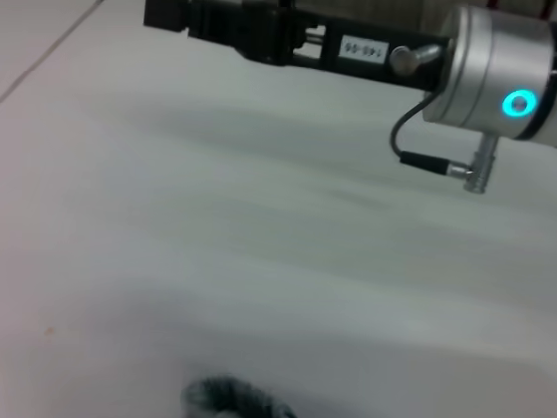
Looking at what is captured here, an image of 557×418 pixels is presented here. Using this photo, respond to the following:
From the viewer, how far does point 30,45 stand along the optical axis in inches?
21.61

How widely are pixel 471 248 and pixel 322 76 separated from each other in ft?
0.72

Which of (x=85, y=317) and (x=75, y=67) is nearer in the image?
(x=85, y=317)

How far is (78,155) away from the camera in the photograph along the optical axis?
1.477ft

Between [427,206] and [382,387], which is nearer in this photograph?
[382,387]

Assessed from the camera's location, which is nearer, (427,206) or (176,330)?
(176,330)

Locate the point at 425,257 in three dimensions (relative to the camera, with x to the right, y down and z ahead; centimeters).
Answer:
(9.7, 3.2, 40.1)

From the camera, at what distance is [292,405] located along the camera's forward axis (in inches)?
12.66

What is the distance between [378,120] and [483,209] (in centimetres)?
11.9

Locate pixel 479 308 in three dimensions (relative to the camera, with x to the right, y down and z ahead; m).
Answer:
(0.123, 0.061, 0.375)

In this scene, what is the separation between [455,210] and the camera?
435mm

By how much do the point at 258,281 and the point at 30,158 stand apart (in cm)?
19.9

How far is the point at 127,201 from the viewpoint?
420 millimetres

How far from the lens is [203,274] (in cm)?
37.9

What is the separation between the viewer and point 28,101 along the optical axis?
0.49m

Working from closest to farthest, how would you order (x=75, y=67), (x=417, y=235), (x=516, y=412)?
(x=516, y=412)
(x=417, y=235)
(x=75, y=67)

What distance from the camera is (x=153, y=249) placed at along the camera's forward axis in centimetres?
39.0

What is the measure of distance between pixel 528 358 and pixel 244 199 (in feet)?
0.68

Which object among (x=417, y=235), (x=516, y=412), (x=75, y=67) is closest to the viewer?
(x=516, y=412)

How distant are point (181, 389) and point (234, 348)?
3.7 centimetres

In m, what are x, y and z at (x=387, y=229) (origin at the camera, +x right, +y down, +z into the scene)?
(0.074, 0.014, 0.418)

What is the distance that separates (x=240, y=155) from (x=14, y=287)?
0.18 meters

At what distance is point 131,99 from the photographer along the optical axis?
19.80 inches
